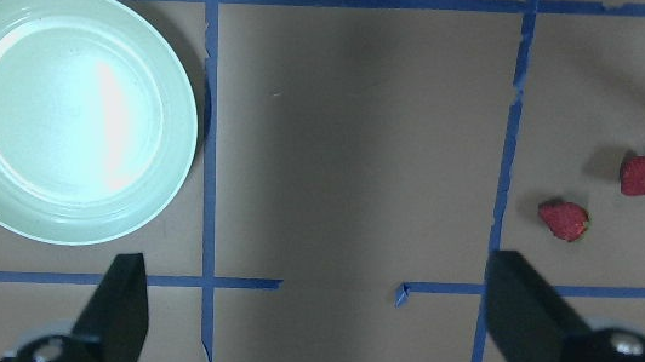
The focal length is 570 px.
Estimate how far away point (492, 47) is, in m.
0.43
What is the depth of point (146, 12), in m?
0.42
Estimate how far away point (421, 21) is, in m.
0.42
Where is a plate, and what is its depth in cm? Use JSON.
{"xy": [63, 110], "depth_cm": 43.3}
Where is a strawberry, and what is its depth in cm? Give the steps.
Location: (568, 219)
Endpoints: (548, 201), (581, 234)
Apparent size = sqrt((581 - 548)^2 + (234 - 201)^2) = 47 px
Real size ≈ 3.6 cm
Distance from the camera = focal length * real size / apparent size = 570 * 3.6 / 47 = 43.7 cm
